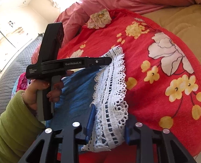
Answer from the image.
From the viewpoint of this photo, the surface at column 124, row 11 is 0.34 m away.
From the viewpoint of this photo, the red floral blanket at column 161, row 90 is 0.09 m away.
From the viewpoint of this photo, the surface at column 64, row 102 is 0.21 m away.
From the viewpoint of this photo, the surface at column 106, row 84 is 0.14 m away.
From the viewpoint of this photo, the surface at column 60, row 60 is 0.14 m away.
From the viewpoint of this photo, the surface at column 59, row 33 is 0.17 m away.
